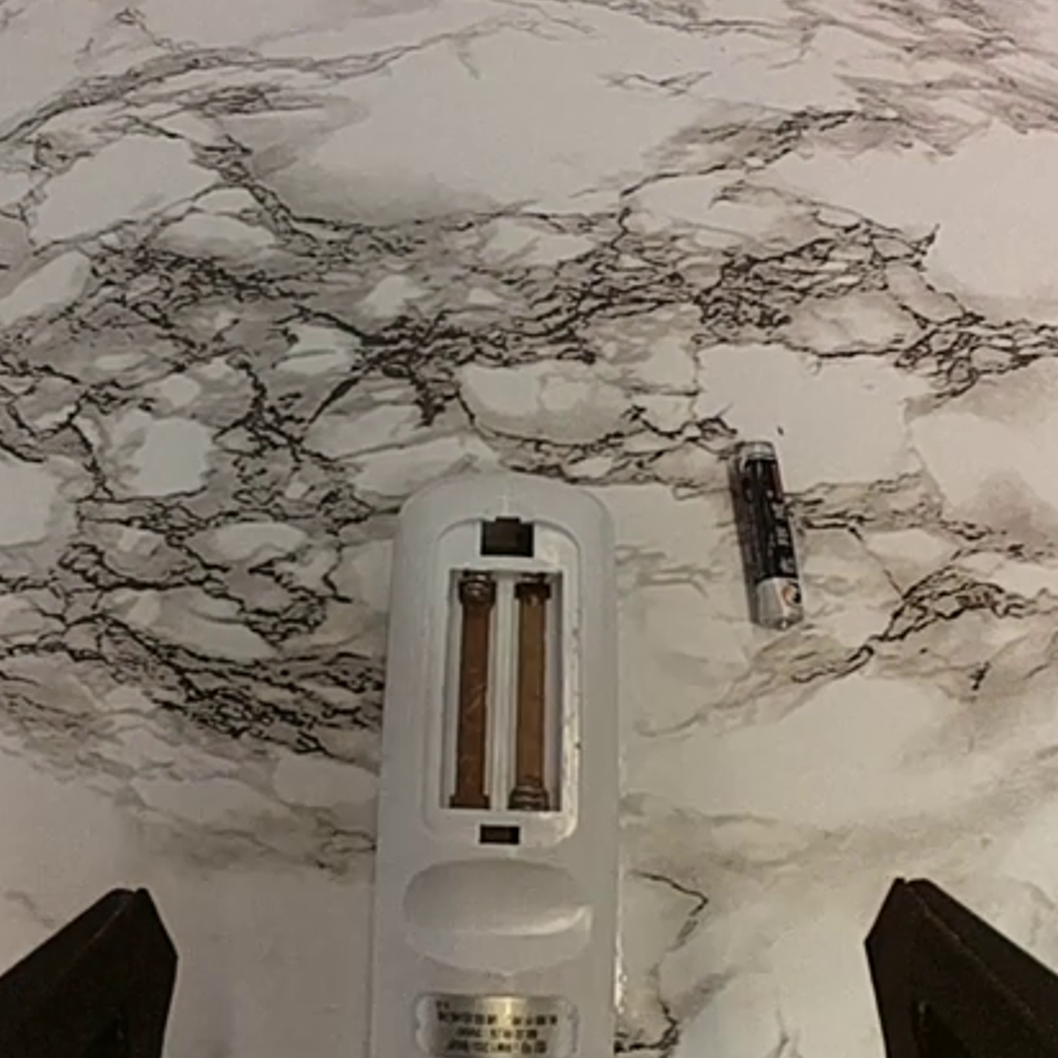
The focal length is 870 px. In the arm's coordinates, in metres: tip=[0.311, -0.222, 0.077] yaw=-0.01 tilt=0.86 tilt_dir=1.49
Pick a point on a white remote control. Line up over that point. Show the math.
White remote control: at (496, 789)
Spot straight below the gripper: (501, 927)
Gap right in the image ≈ -0.001 m
Gap up in the image ≈ 0.025 m
Image right, in the arm's axes = (cos(yaw), sin(yaw)) = (cos(-0.01), sin(-0.01)) = (1.000, -0.010)
Image up, in the arm's axes = (-sin(yaw), cos(yaw)) = (0.010, 1.000)
Move = gap right · image right + gap up · image up = -0.001 · (1.000, -0.010) + 0.025 · (0.010, 1.000) = (-0.001, 0.025) m
New position = tip + move = (0.311, -0.222) + (-0.001, 0.025) = (0.310, -0.197) m
Distance to move = √((-0.001)² + 0.025²) = 0.025 m
Lined up before the move (within 0.02 m)? 0.025 ≥ 0.02, so no
